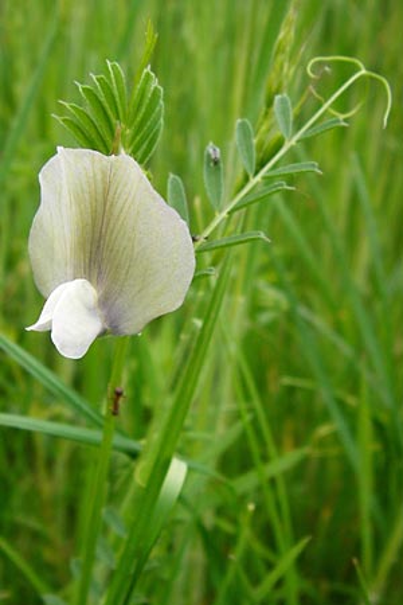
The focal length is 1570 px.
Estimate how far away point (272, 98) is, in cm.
26.8
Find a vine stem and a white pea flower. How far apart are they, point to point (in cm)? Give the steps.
Vine stem: at (294, 141), depth ≈ 26.9 cm
White pea flower: at (105, 250), depth ≈ 22.7 cm
Gap in the image plane ≈ 3.6 cm
Depth gap = 26.9 - 22.7 = 4.2 cm
Total distance = √(gap in the image plane² + depth gap²) = √(3.6² + 4.2²) = 5.5 cm
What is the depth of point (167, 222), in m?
0.216
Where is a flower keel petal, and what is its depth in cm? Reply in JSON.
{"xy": [77, 319], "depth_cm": 21.9}
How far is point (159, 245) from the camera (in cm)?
21.9
